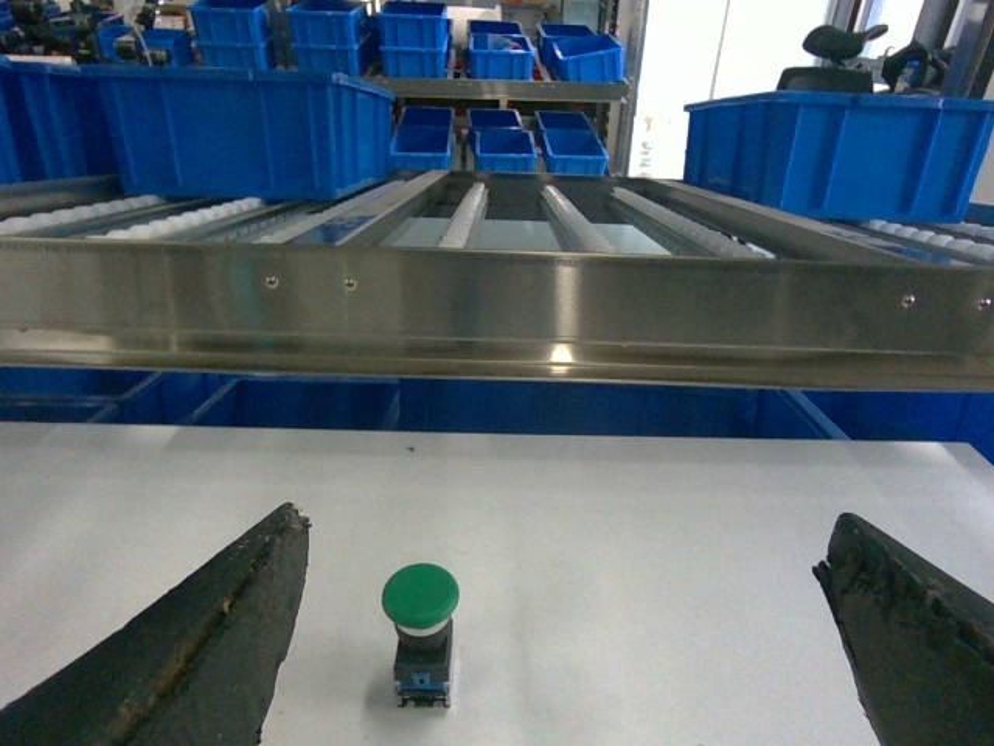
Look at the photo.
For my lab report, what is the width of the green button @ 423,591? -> ~37 millimetres
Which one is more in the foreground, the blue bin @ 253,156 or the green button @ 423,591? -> the green button
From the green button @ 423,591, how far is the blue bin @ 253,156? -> ~782 millimetres
